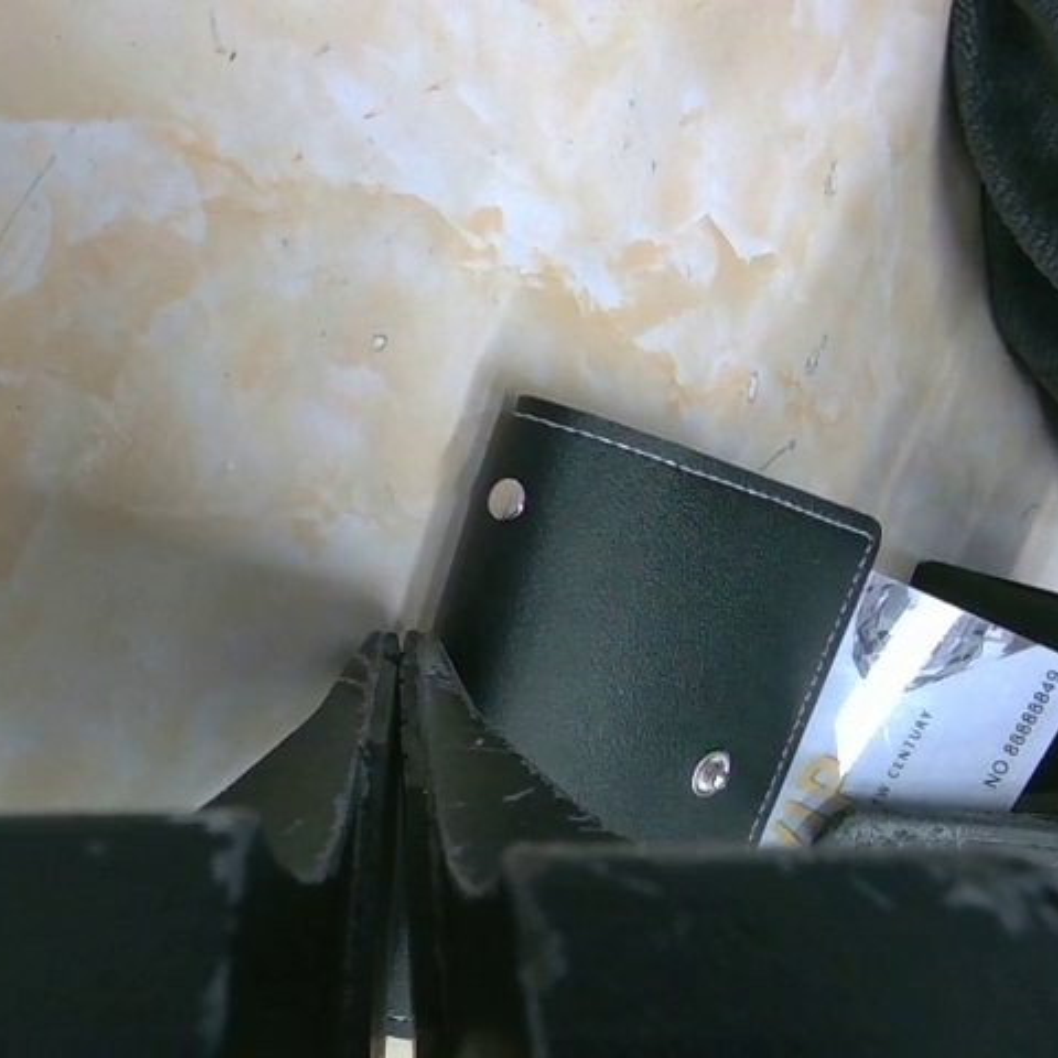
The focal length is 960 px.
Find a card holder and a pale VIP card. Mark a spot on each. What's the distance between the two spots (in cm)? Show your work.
Card holder: at (655, 583), depth ≈ 15.6 cm
Pale VIP card: at (946, 693), depth ≈ 17.5 cm
Gap in the image plane ≈ 6.3 cm
Depth gap = 17.5 - 15.6 = 1.9 cm
Distance = √(gap in the image plane² + depth gap²) = √(6.3² + 1.9²) = 6.6 cm
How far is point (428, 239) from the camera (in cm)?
13.7
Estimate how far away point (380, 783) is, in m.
0.09
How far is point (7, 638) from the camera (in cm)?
11.3
